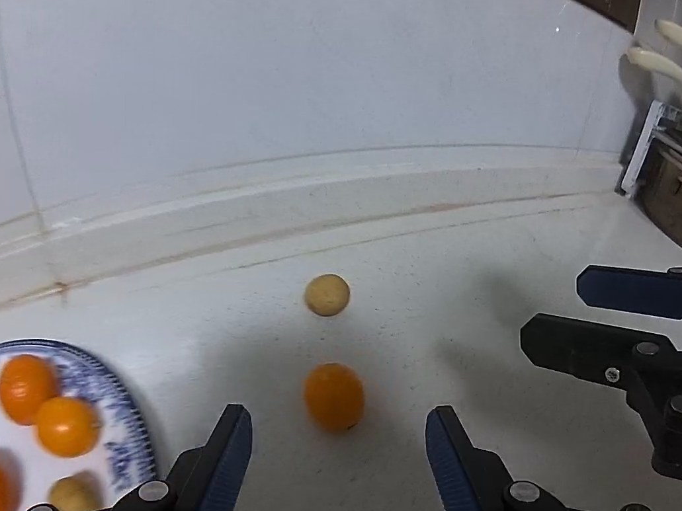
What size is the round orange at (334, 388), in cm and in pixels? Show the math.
Physical size ~ 3.4 cm
Edge pixels: (334, 363), (334, 432)
Size in the image = 432 - 363 = 69 px
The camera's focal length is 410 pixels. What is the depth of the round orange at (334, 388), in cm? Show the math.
Depth = focal length * physical size / size in the image = 410 * 3.4 / 69 = 20.2 cm
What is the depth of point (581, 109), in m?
0.386
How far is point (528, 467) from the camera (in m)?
0.191
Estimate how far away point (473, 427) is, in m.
0.209
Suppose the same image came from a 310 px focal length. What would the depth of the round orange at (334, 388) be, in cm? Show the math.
Depth = focal length * physical size / size in the image = 310 * 3.4 / 69 = 15.3 cm
